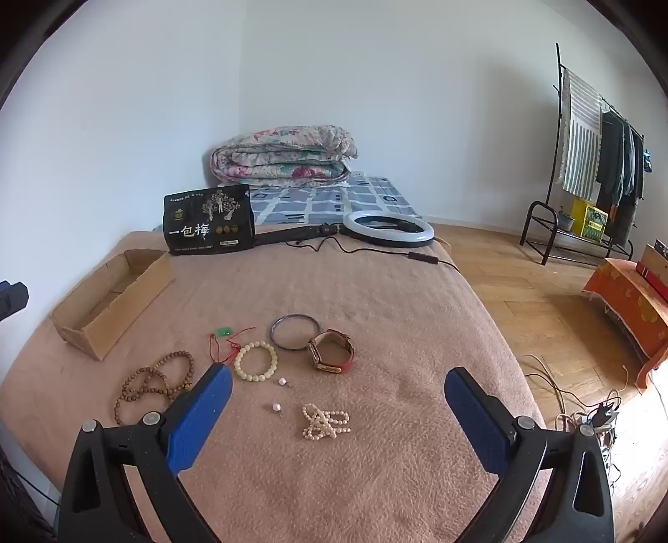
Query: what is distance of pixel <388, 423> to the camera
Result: approximately 23.9 cm
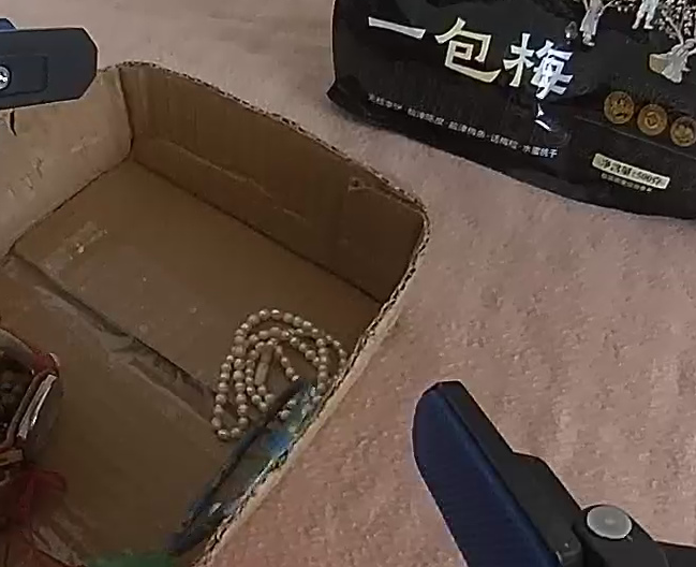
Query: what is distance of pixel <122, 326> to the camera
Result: approximately 25.5 cm
